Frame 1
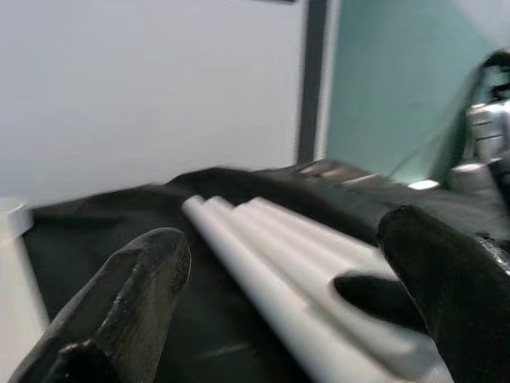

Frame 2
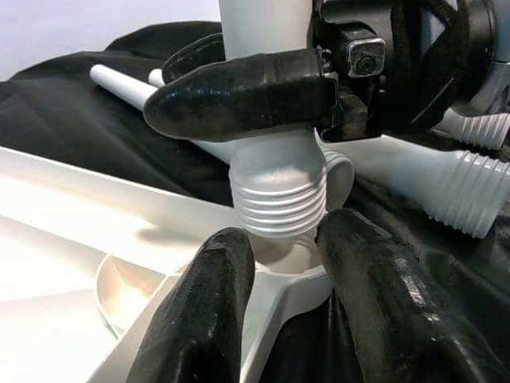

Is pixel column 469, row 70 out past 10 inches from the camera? No.
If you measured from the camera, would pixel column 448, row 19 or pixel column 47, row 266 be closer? pixel column 448, row 19
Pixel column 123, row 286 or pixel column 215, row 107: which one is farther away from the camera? pixel column 123, row 286
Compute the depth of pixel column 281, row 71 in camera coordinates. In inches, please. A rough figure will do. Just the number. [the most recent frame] 4
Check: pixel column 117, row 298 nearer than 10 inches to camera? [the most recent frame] Yes.
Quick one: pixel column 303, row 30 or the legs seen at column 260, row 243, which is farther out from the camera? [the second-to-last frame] pixel column 303, row 30
